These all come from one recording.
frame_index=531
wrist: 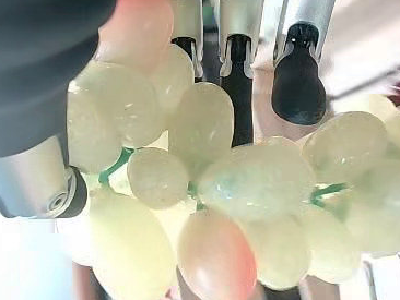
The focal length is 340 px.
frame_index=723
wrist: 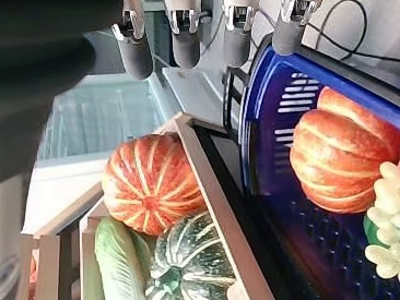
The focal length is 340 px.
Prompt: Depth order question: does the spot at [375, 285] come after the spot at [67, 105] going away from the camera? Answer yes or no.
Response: No.

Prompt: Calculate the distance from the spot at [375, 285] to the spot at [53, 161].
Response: 0.863 m.

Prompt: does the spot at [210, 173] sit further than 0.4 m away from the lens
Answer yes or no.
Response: Yes.

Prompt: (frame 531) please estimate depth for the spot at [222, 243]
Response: 0.104 m.

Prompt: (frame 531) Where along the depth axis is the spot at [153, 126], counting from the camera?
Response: 0.104 m.

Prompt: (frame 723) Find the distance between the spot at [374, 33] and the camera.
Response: 0.748 m.

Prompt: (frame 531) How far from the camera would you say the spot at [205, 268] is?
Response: 0.103 m.

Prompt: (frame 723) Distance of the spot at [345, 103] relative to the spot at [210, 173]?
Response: 0.262 m.

